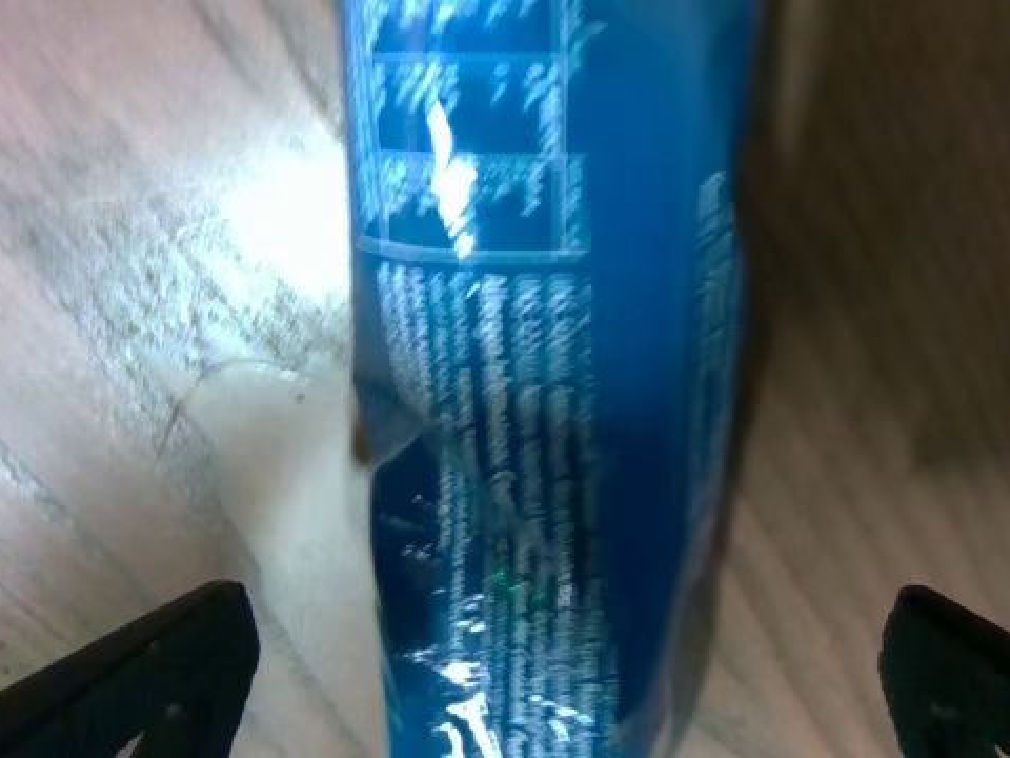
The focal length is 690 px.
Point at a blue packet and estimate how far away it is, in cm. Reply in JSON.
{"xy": [546, 112], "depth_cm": 5.7}
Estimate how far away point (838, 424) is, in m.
0.113
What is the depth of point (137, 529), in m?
0.121
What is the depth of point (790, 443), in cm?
11.4
